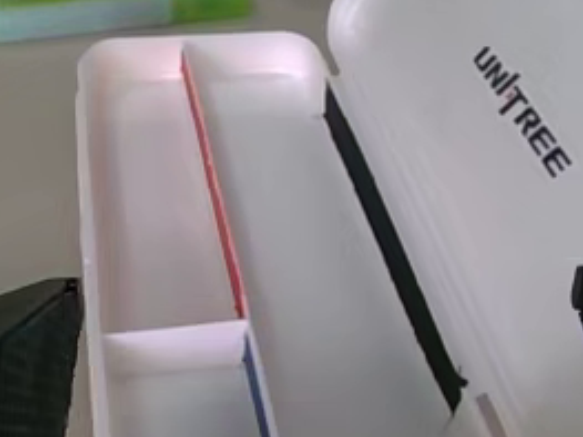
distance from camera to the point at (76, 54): 33.1 cm
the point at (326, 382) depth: 22.4 cm
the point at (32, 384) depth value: 8.3 cm
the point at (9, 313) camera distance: 8.5 cm
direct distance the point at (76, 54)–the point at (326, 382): 17.5 cm
